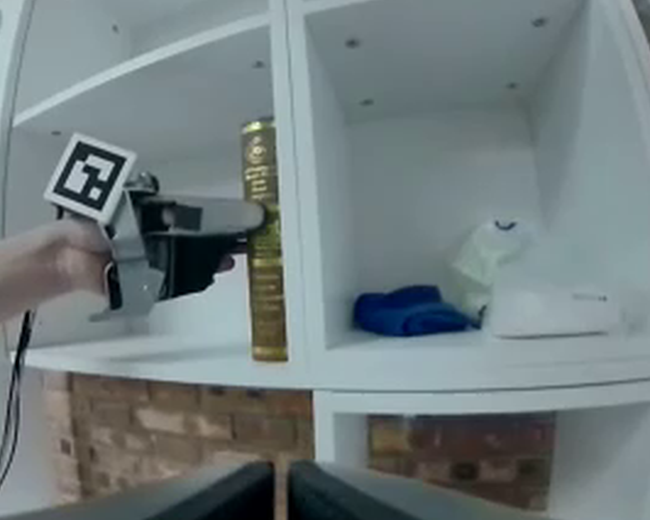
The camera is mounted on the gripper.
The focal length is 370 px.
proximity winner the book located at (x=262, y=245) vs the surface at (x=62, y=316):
The book located at (x=262, y=245).
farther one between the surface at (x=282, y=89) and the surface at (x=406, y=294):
The surface at (x=406, y=294).
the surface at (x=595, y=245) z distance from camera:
0.328 metres.
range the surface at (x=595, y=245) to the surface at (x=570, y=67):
0.182 metres.
